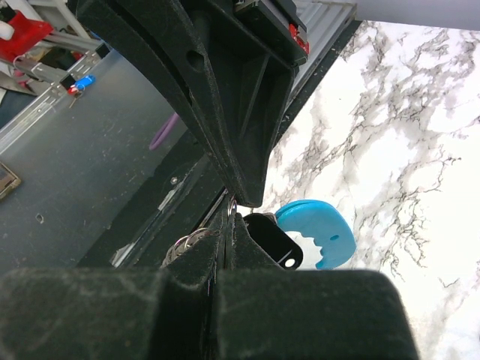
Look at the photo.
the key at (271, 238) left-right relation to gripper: Right
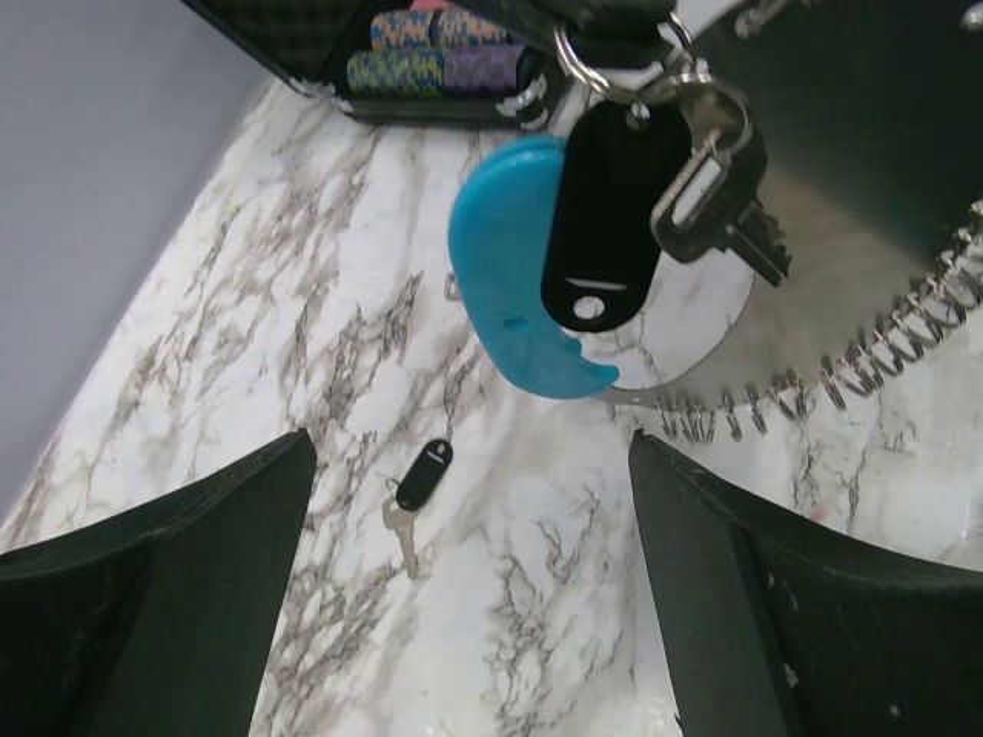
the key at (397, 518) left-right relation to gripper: Left
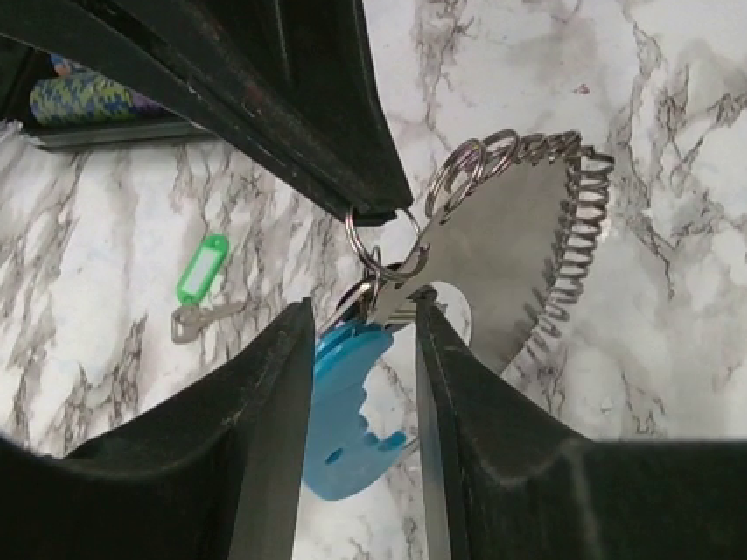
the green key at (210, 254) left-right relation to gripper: Left
